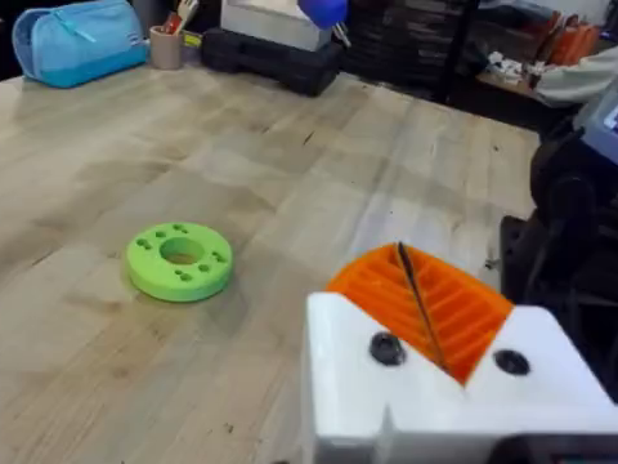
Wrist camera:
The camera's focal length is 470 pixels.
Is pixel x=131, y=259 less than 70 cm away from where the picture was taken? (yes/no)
yes
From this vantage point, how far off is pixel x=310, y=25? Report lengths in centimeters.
82.7 cm
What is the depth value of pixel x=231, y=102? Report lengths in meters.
0.751 m
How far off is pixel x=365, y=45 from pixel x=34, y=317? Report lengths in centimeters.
140.4 cm
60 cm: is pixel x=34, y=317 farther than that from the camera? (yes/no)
no
